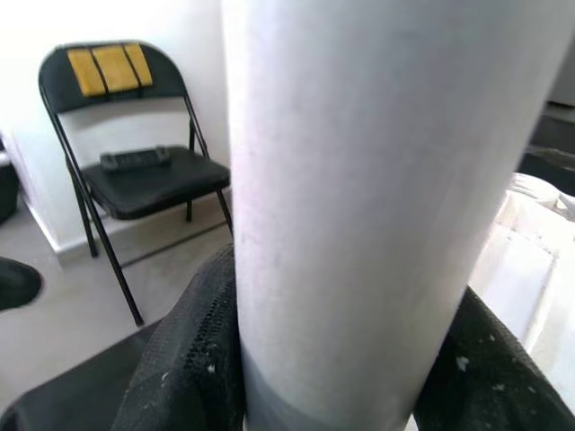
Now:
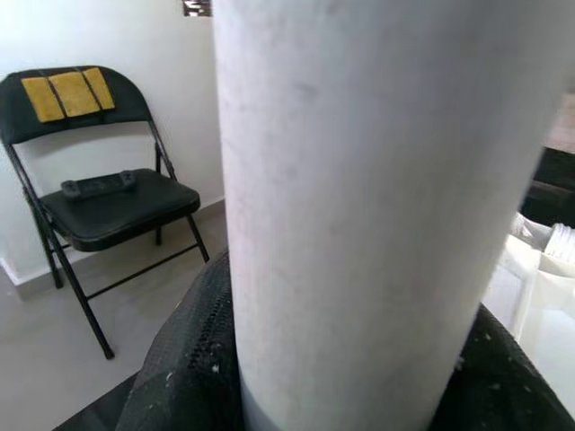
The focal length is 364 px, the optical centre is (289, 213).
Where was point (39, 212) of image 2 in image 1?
[79, 182]
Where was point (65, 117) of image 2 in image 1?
[106, 89]
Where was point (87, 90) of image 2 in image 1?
[127, 64]
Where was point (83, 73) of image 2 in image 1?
[124, 48]
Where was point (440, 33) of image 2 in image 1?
out of view
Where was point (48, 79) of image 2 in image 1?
[92, 53]
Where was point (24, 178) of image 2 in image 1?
[67, 148]
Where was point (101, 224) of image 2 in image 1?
[137, 195]
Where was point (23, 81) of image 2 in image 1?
[69, 54]
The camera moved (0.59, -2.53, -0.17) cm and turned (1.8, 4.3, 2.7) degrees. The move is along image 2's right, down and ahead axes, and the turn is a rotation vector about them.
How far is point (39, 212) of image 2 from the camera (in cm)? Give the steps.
Match in image 1: (79, 182)
Lens distortion: small
Without the rotation = (79, 182) rotated by (-1.8, -4.3, -2.7) degrees = (40, 203)
Parallax in y = 203 - 212 = -9 px, too small to triangulate
Estimated depth ≈ 94.8 cm
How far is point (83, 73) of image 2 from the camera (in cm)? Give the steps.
Match in image 1: (124, 48)
Lens distortion: small
Without the rotation = (124, 48) rotated by (-1.8, -4.3, -2.7) degrees = (85, 64)
Parallax in y = 64 - 73 = -9 px, too small to triangulate
Estimated depth ≈ 97.9 cm
